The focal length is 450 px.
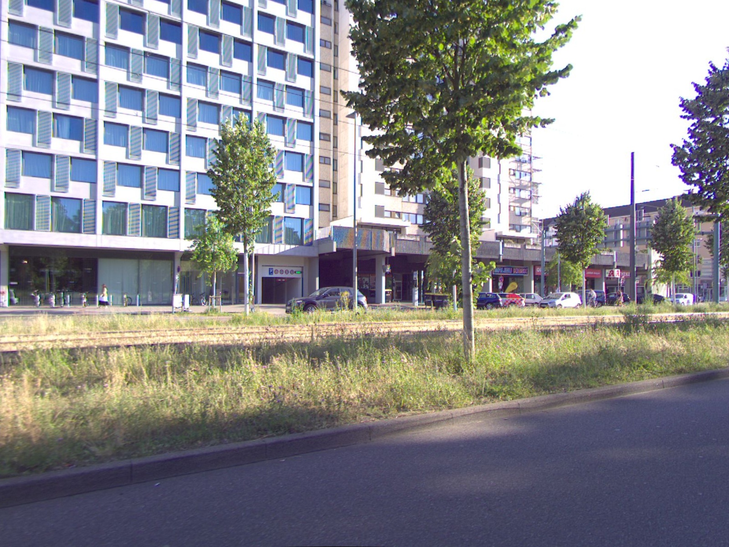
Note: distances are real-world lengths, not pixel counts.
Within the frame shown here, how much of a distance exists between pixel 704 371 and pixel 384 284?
1741 inches

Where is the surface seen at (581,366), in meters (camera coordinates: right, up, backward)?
(3.21, -1.33, -6.87)

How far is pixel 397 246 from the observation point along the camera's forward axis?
4394 cm

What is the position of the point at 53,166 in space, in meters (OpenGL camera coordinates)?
(-21.72, 7.16, -30.15)

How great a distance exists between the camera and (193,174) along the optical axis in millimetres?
35160

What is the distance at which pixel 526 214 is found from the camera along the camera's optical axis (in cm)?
7339

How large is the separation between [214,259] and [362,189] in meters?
28.8

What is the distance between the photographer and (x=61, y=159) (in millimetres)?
30310

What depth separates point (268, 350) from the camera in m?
7.88

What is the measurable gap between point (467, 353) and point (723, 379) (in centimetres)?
419

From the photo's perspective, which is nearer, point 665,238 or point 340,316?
point 340,316

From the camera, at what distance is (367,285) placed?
50354mm

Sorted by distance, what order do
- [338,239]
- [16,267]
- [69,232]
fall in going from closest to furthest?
[69,232] → [338,239] → [16,267]

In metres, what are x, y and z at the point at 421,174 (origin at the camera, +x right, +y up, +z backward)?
(0.97, 1.63, -7.81)

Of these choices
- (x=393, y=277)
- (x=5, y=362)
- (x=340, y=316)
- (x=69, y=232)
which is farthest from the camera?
(x=393, y=277)

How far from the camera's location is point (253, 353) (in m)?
7.82

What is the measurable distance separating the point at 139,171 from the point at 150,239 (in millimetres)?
5040

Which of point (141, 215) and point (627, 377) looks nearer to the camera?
point (627, 377)

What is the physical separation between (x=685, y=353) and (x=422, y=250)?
3779 cm

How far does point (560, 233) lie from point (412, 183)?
22.4m

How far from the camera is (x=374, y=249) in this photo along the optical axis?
4546 cm

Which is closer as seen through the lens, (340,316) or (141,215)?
(340,316)

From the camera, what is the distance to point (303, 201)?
40191 millimetres
